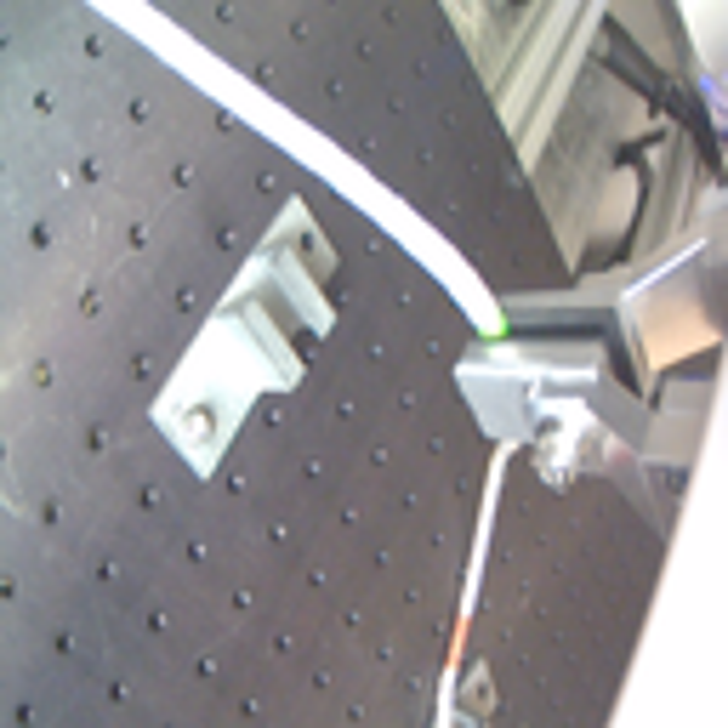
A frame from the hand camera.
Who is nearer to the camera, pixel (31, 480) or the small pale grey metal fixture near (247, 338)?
pixel (31, 480)
